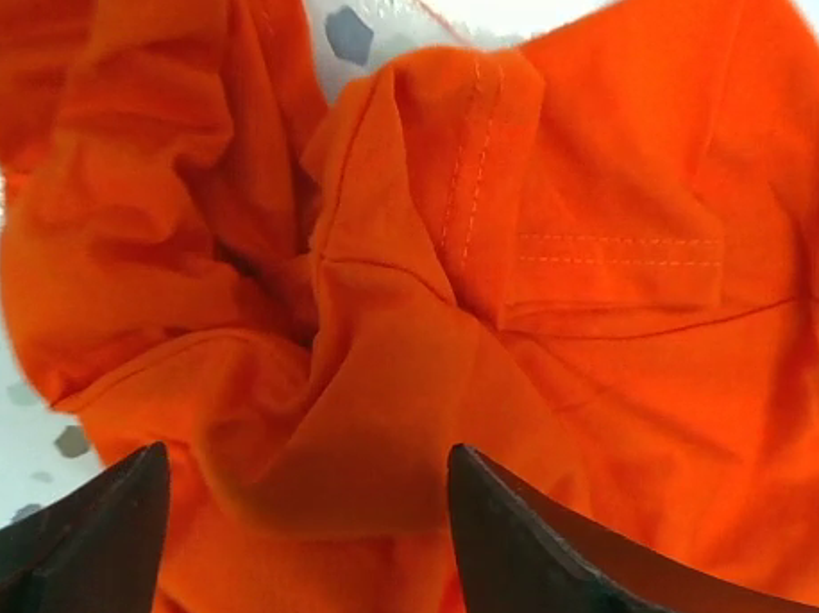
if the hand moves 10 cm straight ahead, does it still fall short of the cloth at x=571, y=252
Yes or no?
No
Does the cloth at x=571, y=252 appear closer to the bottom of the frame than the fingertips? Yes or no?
No
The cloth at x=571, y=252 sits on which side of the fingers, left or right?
Right
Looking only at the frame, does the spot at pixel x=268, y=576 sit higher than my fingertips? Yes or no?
No
